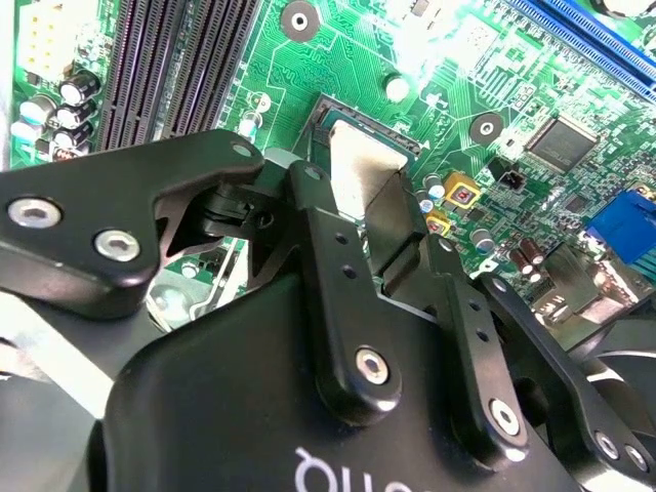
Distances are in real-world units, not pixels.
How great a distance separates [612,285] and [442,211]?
78 millimetres

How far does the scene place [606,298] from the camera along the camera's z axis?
0.158 meters

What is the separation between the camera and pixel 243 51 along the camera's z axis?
0.132 metres

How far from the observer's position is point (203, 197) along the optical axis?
10.6 centimetres

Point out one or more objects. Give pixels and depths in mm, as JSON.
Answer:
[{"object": "cpu", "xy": [360, 165], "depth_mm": 153}]

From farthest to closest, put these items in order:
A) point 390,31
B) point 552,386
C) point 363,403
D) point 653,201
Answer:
point 653,201 → point 390,31 → point 552,386 → point 363,403

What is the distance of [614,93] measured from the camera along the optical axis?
140 millimetres

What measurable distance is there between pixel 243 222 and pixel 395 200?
0.199 ft

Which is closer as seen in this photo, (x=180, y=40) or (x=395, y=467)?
(x=395, y=467)

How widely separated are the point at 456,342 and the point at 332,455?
40 mm

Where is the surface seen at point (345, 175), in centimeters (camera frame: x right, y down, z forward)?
(0.8, -2.6, 15.6)

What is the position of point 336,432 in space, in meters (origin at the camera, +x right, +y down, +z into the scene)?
(0.002, 0.029, 0.062)

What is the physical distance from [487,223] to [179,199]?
5.26 inches

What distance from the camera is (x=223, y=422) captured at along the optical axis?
0.183 ft

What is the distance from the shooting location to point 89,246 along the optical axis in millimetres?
66

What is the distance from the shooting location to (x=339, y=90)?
0.141 meters

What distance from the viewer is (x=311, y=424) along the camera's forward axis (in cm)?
6.1

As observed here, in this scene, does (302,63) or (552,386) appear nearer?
(552,386)
